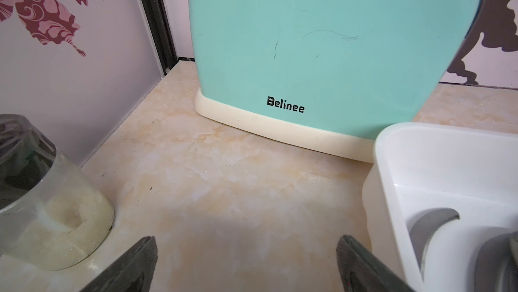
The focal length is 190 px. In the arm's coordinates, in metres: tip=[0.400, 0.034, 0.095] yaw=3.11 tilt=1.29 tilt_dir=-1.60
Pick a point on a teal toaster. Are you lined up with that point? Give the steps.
Teal toaster: pixel (325, 53)
Where the gripper would land if lowered straight down: (244, 288)
Error right in the picture ≈ 0.071 m
Error up in the picture ≈ 0.133 m
Picture right, in the arm's axes = (cos(yaw), sin(yaw)) = (cos(3.11), sin(3.11)) = (-1.000, 0.032)
Picture up, in the arm's axes = (-sin(yaw), cos(yaw)) = (-0.032, -1.000)
Move = error right × picture right + error up × picture up = 0.071 × (-1.000, 0.032) + 0.133 × (-0.032, -1.000) = (-0.075, -0.131) m
Goal = tip + move = (0.400, 0.034) + (-0.075, -0.131) = (0.325, -0.097) m
Length of the move = √((-0.075)² + (-0.131)²) = 0.151 m
Lined up (within 0.02 m)? 0.151 ≥ 0.02, so no
